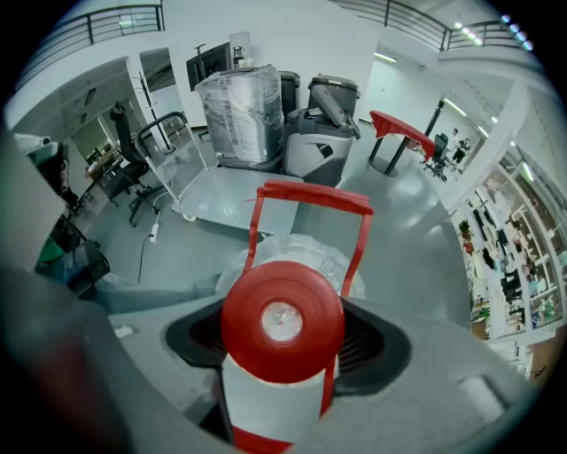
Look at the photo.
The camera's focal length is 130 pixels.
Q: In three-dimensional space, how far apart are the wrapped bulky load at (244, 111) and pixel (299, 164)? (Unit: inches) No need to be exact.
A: 26 in
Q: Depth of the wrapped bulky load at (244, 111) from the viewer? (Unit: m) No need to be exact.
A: 0.84 m
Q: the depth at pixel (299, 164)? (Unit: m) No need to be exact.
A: 1.09 m
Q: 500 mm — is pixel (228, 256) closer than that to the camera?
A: no
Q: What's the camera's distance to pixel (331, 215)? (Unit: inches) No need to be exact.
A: 47 in
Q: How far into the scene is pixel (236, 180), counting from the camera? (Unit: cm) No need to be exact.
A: 115 cm
